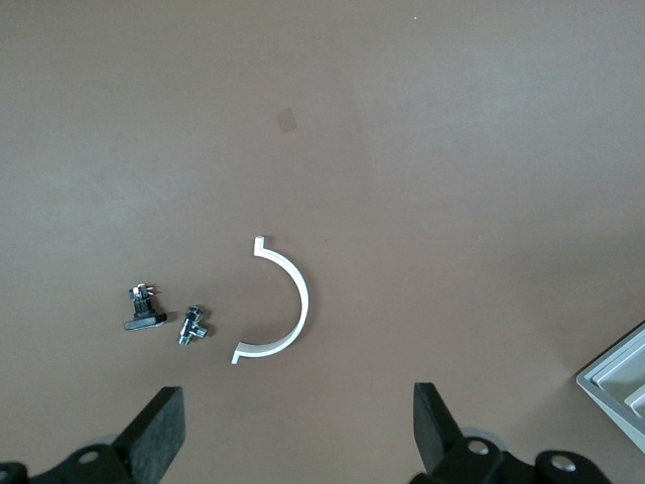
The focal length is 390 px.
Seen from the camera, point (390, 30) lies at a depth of 20.2 inches.
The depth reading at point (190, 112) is 21.4 inches.
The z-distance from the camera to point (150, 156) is 21.9 inches.
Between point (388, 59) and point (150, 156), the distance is 14.1 inches.
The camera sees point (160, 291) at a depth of 23.0 inches.
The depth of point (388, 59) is 20.4 inches.
